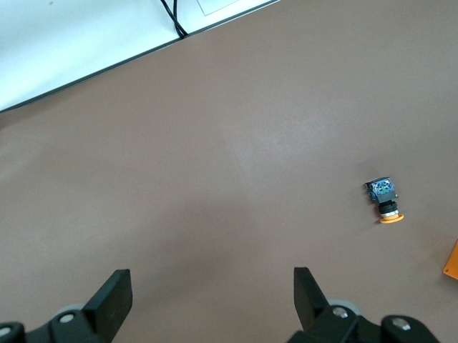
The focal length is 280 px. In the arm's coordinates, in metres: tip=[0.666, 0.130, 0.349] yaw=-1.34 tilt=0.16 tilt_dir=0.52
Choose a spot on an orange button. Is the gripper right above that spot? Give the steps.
Orange button: pixel (386, 204)
Spot straight below the gripper: (232, 212)
Error right in the image ≈ 0.273 m
Error up in the image ≈ 0.013 m
Image right, in the arm's axes = (cos(yaw), sin(yaw)) = (cos(-1.34), sin(-1.34)) = (0.229, -0.973)
Image up, in the arm's axes = (-sin(yaw), cos(yaw)) = (0.973, 0.229)
Move = error right × image right + error up × image up = 0.273 × (0.229, -0.973) + 0.013 × (0.973, 0.229) = (0.075, -0.263) m
Target = tip + move = (0.666, 0.130) + (0.075, -0.263) = (0.741, -0.133) m
Length of the move = √(0.075² + (-0.263)²) = 0.273 m
Lined up (within 0.02 m)? 0.273 ≥ 0.02, so no
